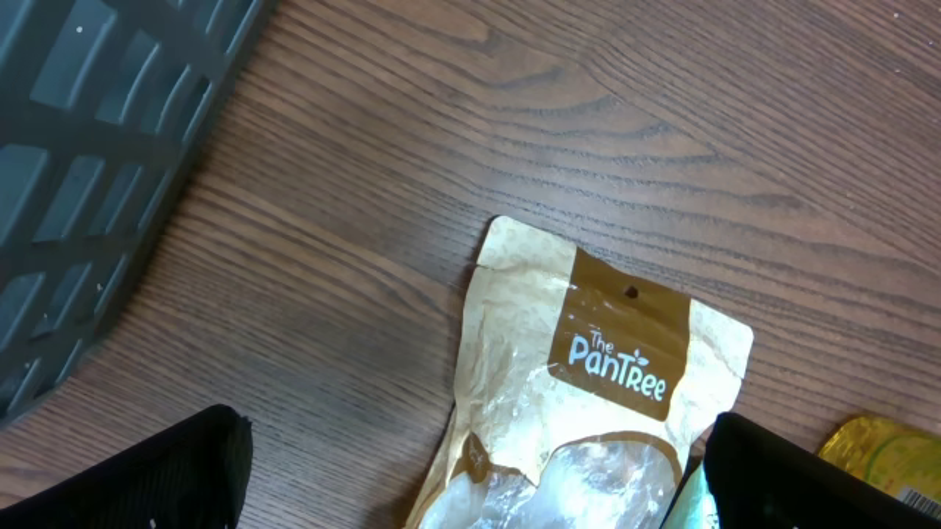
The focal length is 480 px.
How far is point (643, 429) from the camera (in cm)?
22.1
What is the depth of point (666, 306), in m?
0.239
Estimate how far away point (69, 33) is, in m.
0.116
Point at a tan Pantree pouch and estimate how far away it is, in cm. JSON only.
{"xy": [603, 360], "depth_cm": 21.4}
